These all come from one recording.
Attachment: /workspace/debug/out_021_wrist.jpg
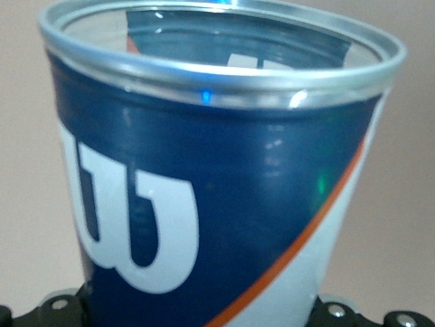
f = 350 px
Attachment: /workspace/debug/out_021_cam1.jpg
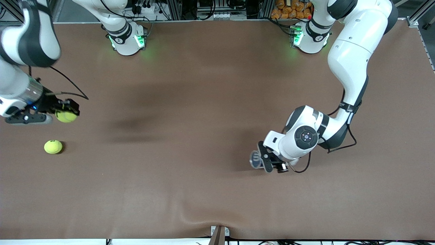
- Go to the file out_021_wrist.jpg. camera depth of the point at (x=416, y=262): 231 millimeters.
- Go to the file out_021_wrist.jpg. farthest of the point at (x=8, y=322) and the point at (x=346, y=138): The point at (x=8, y=322).
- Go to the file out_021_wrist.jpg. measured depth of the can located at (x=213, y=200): 73 millimeters.
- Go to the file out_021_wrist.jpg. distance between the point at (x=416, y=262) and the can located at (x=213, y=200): 215 millimeters.
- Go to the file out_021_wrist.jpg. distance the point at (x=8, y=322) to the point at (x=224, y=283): 75 millimeters.
